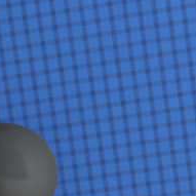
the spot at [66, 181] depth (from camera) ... 0.245 m
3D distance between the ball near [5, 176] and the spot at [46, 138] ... 0.073 m
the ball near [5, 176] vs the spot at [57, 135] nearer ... the ball near [5, 176]
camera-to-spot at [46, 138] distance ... 0.241 m
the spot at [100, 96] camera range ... 0.251 m
